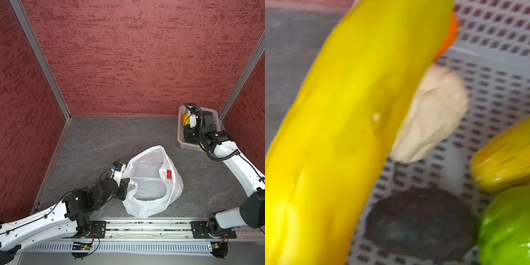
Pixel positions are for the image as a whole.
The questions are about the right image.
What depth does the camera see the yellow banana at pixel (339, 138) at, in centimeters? 7.8
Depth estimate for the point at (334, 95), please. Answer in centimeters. 7.9
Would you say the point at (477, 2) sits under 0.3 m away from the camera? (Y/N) N.
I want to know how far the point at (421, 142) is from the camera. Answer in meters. 0.355
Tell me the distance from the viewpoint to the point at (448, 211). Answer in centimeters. 31.9
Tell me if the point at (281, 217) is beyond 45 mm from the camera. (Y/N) Y.
